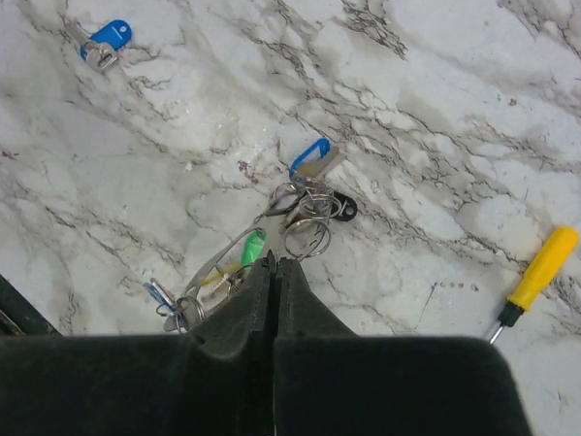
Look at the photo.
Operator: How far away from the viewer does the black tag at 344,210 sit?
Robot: 12.7 inches
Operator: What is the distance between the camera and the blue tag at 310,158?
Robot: 12.7 inches
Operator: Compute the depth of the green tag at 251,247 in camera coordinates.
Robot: 12.5 inches
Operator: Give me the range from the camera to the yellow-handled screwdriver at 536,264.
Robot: 12.4 inches
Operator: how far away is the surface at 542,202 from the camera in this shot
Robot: 12.9 inches
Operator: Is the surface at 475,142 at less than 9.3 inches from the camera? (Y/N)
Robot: N
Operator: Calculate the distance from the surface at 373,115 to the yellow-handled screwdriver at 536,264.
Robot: 7.4 inches
